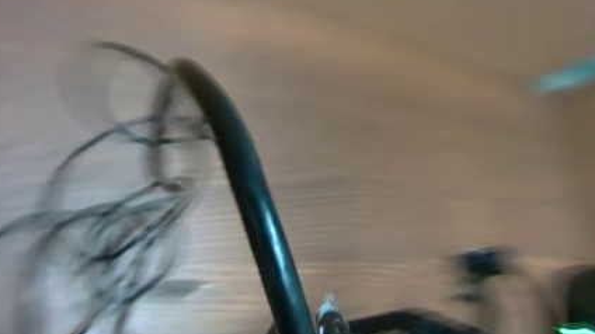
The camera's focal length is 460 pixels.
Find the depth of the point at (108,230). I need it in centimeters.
47.4 cm
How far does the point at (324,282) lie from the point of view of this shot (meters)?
0.588 m
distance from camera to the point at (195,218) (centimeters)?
52.6 cm
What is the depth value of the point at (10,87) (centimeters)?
46.8 cm
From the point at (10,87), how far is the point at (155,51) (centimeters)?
16.2 cm
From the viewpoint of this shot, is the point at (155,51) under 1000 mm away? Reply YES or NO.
YES
